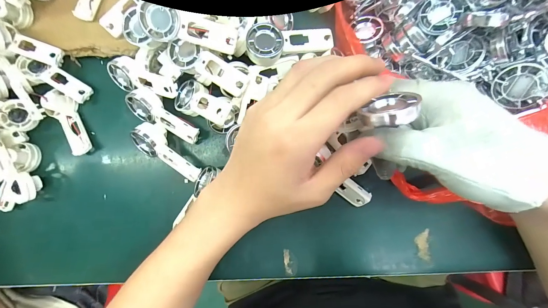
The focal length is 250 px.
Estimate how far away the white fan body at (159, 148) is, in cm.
30.0
